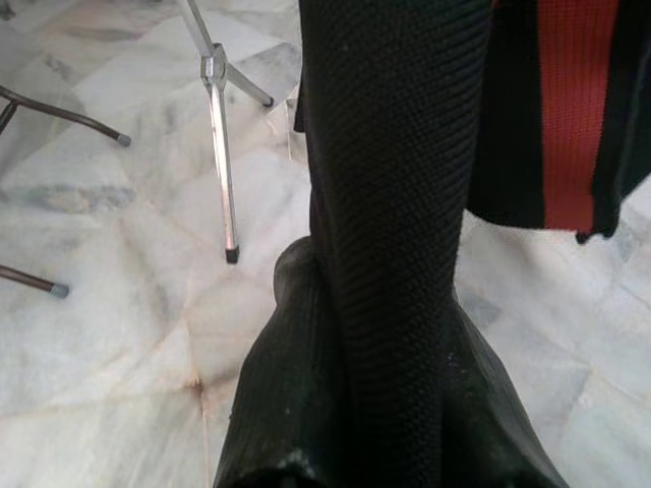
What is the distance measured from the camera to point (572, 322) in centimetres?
76.1

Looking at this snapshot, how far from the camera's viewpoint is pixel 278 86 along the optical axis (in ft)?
3.46

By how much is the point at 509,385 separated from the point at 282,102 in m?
1.05

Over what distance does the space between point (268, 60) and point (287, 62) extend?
54mm

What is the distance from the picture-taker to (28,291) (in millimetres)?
827

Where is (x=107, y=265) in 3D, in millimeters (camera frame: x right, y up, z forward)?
(-447, -42, 840)

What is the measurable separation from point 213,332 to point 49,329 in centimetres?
32.5

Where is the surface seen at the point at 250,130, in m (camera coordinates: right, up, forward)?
(-0.177, 0.277, 0.986)

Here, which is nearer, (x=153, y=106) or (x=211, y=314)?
(x=211, y=314)

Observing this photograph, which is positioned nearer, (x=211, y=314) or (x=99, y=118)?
(x=211, y=314)

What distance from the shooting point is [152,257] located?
2.766 feet

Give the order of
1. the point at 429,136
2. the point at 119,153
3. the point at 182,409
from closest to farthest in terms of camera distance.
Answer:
the point at 429,136
the point at 182,409
the point at 119,153

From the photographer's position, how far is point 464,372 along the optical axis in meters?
0.06

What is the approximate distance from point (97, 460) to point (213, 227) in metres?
0.46

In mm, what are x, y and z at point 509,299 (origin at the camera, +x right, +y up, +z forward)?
(358, -104, 787)

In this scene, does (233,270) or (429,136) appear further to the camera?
(233,270)

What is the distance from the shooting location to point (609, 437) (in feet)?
2.19

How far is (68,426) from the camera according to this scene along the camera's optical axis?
704 mm

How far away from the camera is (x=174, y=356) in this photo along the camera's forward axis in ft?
2.47

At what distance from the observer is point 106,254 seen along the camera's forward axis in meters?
0.85

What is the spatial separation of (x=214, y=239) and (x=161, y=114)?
39.6 centimetres

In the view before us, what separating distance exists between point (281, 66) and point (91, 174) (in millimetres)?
549

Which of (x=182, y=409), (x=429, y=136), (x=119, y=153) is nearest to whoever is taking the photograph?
(x=429, y=136)
